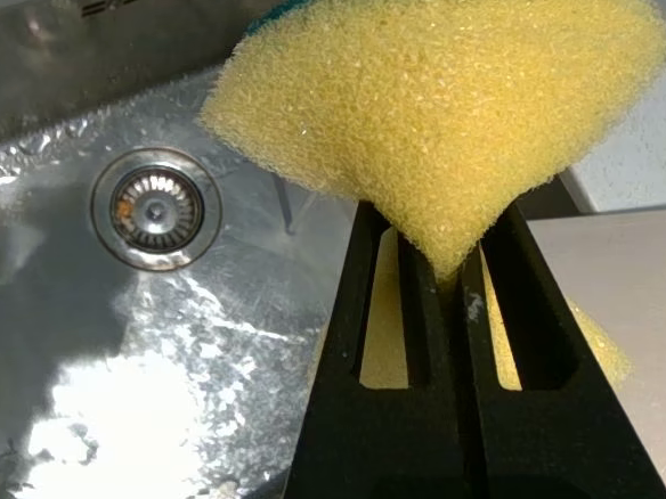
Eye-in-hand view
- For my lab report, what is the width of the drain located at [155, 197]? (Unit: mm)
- Around 108 mm, I'd say.
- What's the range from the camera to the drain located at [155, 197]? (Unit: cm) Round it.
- I'd estimate 65 cm.
